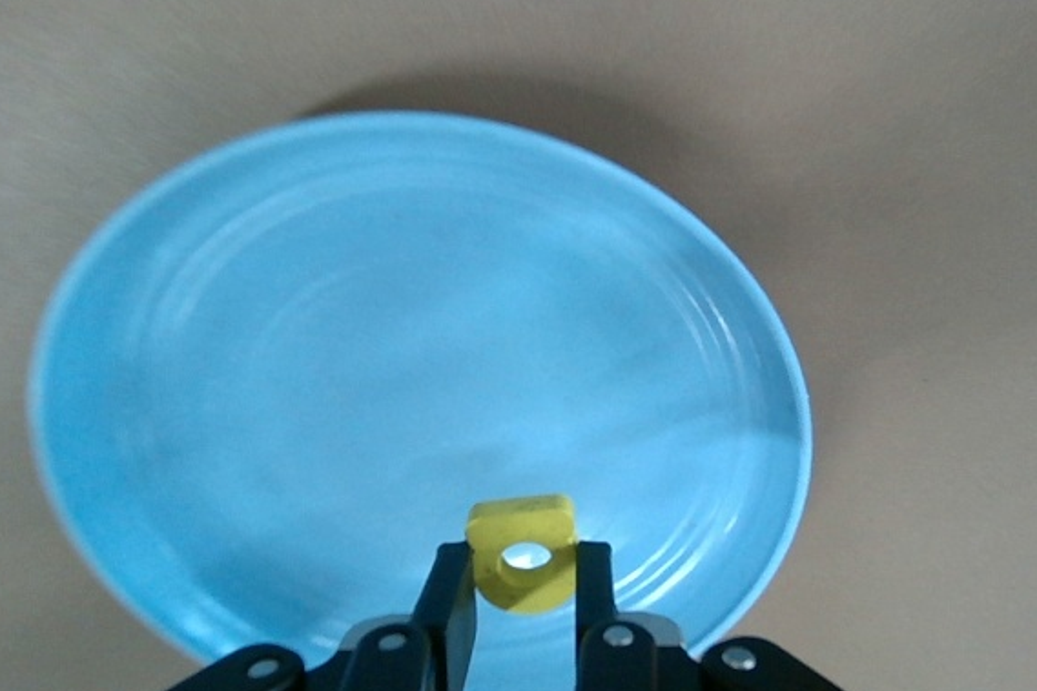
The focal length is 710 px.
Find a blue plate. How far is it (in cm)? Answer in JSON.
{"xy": [343, 400], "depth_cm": 19.1}
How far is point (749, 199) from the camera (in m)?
0.175
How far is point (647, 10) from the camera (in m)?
0.154
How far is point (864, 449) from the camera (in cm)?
21.2
